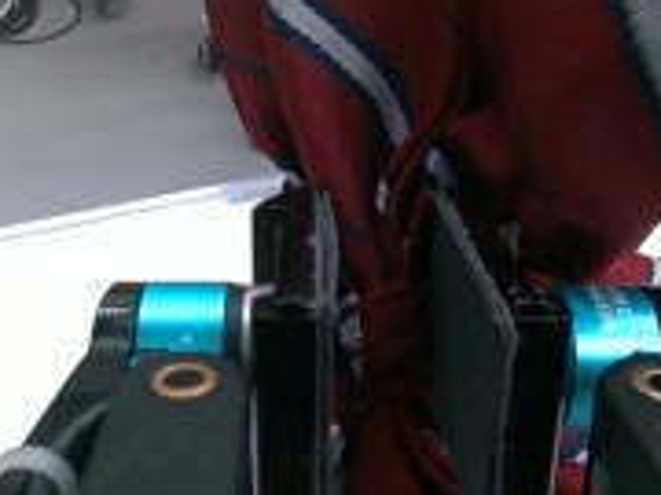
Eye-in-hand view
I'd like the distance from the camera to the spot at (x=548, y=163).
About 3.4 inches.
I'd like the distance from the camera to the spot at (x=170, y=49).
About 55.2 inches.
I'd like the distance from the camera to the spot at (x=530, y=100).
About 3.3 inches.
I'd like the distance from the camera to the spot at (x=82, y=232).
About 12.6 inches.
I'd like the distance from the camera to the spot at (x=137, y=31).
About 55.7 inches.
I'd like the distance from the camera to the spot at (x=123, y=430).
About 2.5 inches.
